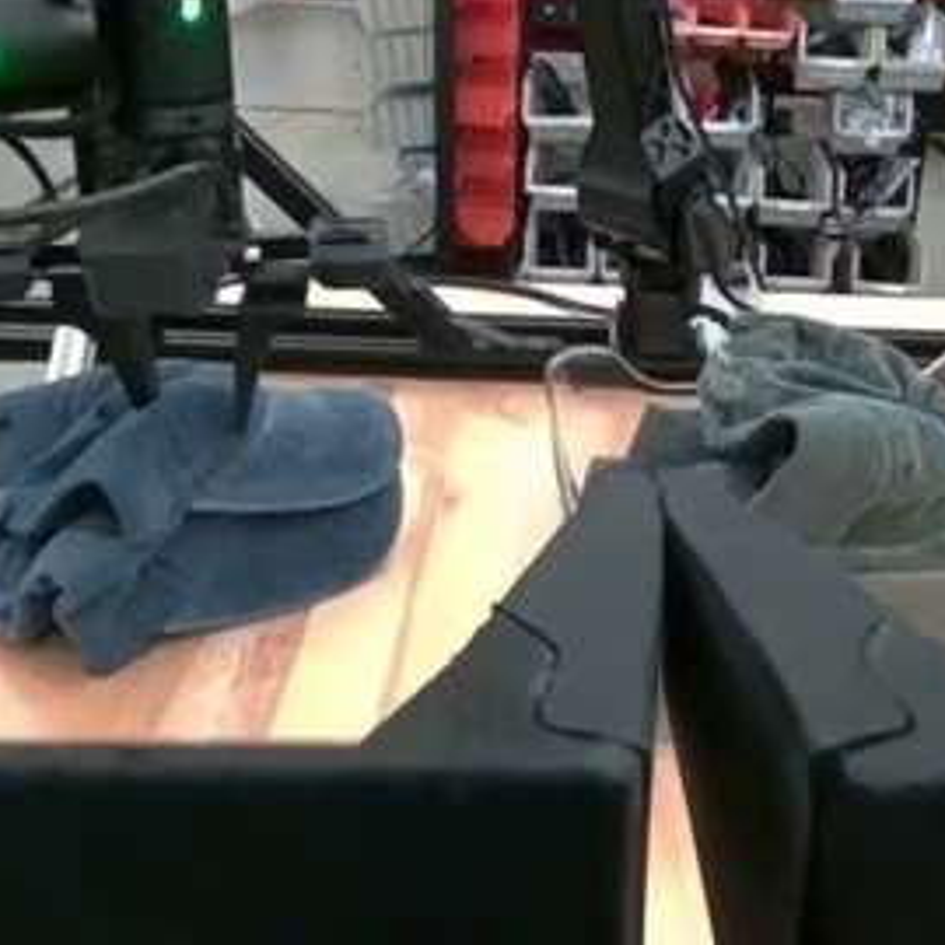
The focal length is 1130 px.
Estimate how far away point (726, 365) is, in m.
0.49
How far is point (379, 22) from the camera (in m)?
2.72
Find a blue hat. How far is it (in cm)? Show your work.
Pixel: (173, 523)
Edge pixels: (178, 362), (178, 631)
Apparent size = 631 − 362 = 269 px
Physical size ≈ 12.6 cm
Depth = focal length × physical size / apparent size = 1130 × 12.6 / 269 = 52.9 cm
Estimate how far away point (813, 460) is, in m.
0.40
